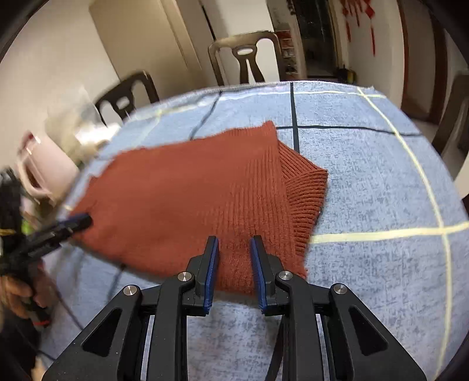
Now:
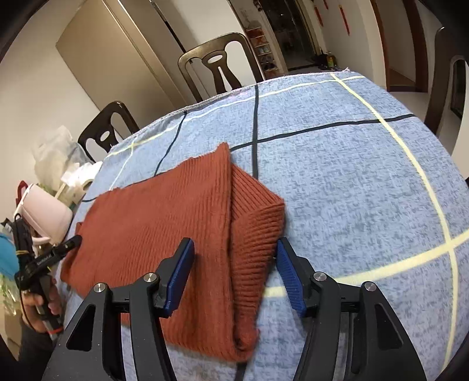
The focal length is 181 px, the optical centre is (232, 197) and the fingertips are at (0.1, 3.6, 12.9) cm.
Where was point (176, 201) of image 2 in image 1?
[221, 161]
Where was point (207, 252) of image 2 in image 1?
[263, 199]
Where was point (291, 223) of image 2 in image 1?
[329, 189]
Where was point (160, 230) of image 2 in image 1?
[203, 184]
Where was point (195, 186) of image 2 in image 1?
[243, 150]
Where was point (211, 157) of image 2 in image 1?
[258, 130]
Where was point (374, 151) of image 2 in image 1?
[390, 153]
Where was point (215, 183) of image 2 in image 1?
[266, 149]
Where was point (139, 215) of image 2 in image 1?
[173, 172]
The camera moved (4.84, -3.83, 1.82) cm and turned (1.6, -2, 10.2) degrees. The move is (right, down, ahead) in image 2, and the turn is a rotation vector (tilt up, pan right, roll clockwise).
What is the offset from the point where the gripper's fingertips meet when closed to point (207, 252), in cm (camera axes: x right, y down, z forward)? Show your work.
Same point in image 1: (263, 199)
Lens distortion: small
Corrected for the turn = (263, 199) rotated by (-1.6, 2, -10.2) degrees = (270, 198)
Parallax in x = 270 - 207 = 63 px
Pixels from centre = 270 - 232 = 38 px
Depth = (focal length × move right - pixels from centre × move ahead) / parallax = (181 × 4.84 - 38 × 1.82) / 63 = (876.04 - 69.16) / 63 = 806.88 / 63 = 12.8 cm
Right of the camera ≈ -1.9 cm
Down from the camera ≈ 4.0 cm
Offset = (right, down, depth) - fingertips = (-1.9, 4.0, 12.8) - (0.1, 3.6, 12.9) = (-2.0, 0.4, -0.1) cm
Would the fingertips close on that exact spot? maybe
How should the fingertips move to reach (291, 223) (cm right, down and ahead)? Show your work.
Same point in image 1: (329, 189)
Lens distortion: too large to triangulate
Depth ≈ 12.8 cm
Right of the camera ≈ 4.3 cm
Down from the camera ≈ 2.0 cm
Offset = (right, down, depth) - fingertips = (4.3, 2.0, 12.8) - (0.1, 3.6, 12.9) = (4.2, -1.6, -0.1) cm
Would the fingertips close on that exact spot? maybe
